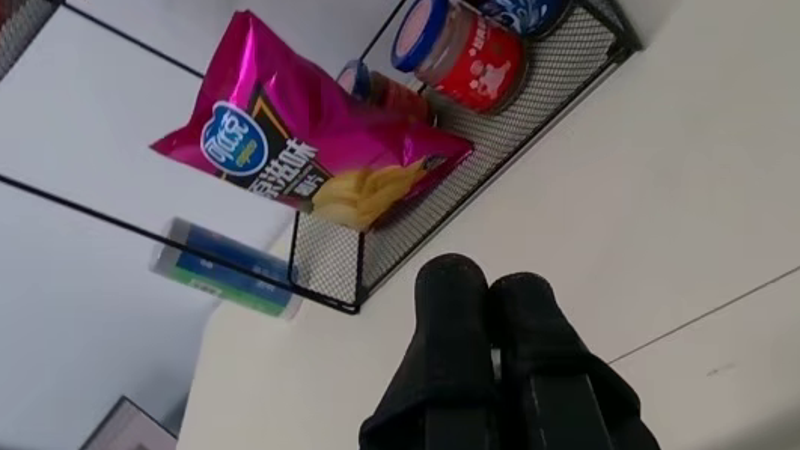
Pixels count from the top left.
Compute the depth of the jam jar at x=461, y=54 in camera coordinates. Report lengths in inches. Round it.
It's 15 inches away.
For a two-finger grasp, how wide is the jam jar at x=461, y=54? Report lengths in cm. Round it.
Probably around 5 centimetres.
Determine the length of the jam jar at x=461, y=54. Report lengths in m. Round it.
0.09 metres, roughly.
